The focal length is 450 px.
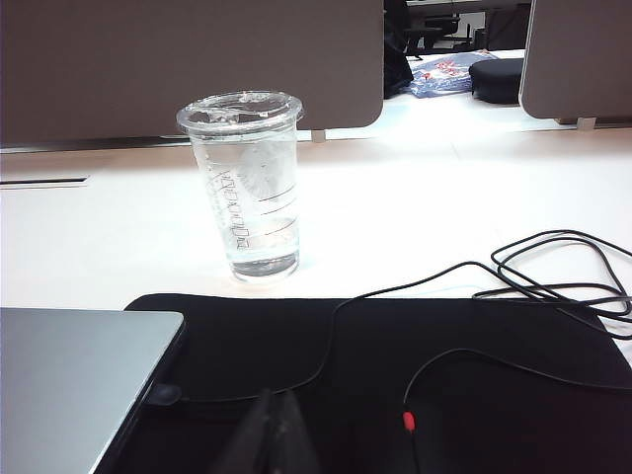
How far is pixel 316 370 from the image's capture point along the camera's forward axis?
287mm

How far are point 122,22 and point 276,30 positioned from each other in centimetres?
21.6

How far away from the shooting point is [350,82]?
66.4 centimetres

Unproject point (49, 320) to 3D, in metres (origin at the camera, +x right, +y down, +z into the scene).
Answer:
(-0.193, 0.060, 0.321)

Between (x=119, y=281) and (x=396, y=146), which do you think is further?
(x=396, y=146)

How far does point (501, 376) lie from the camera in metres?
0.27

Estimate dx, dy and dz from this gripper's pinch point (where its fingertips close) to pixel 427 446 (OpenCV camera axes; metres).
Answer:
(0.064, 0.073, 0.139)

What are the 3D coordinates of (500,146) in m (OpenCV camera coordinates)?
(0.253, -0.126, 0.639)

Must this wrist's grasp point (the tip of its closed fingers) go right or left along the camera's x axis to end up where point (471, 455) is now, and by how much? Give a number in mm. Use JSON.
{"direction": "right", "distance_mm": 86}

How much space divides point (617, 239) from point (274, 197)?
1.038ft

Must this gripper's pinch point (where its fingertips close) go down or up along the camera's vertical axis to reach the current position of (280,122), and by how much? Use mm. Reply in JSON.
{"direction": "up", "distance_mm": 117}

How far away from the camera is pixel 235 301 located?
356 mm

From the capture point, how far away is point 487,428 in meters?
0.24

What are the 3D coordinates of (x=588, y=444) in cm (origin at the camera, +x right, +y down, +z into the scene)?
(13.8, 10.8, 23.3)

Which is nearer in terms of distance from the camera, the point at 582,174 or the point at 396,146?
the point at 582,174

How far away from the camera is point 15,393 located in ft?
0.86

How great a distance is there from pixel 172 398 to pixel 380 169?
414 mm

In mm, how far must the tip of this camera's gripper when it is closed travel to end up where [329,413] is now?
176

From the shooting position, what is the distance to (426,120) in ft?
2.54

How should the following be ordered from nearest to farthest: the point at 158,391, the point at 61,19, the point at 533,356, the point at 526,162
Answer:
1. the point at 158,391
2. the point at 533,356
3. the point at 526,162
4. the point at 61,19

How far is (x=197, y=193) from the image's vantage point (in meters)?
0.57

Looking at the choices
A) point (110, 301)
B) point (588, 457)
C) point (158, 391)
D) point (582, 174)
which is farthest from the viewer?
point (582, 174)

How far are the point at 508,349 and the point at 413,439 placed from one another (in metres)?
0.11

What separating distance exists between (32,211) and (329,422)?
19.12 inches

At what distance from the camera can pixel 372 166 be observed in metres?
0.61

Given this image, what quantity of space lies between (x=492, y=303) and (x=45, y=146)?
2.550 feet

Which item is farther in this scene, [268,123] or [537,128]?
[537,128]
